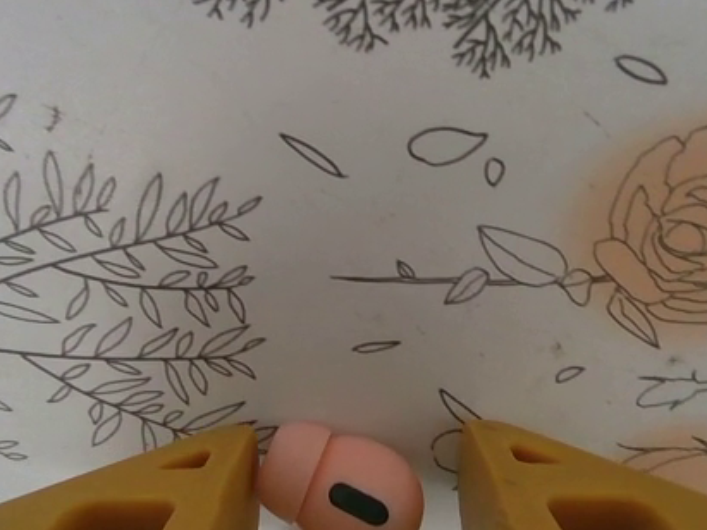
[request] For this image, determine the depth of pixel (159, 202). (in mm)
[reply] ~81 millimeters
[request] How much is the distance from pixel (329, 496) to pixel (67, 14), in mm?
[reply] ~64 millimeters
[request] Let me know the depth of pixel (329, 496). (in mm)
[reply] ~87 millimeters
